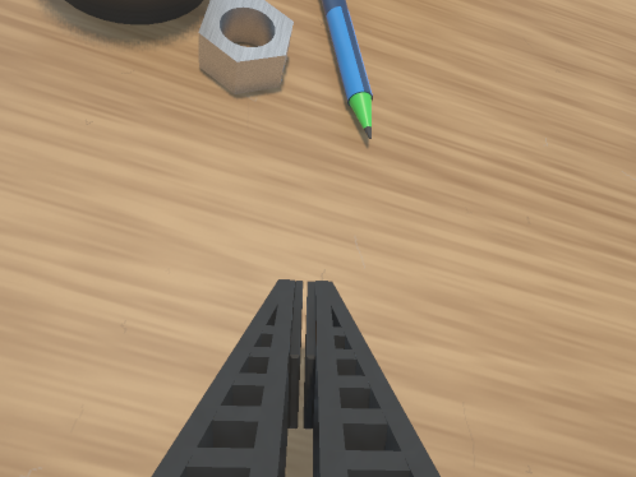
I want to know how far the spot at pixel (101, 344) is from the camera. 147 mm.
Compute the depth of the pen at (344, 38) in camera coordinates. 209 mm.
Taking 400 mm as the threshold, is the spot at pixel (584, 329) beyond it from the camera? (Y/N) N.
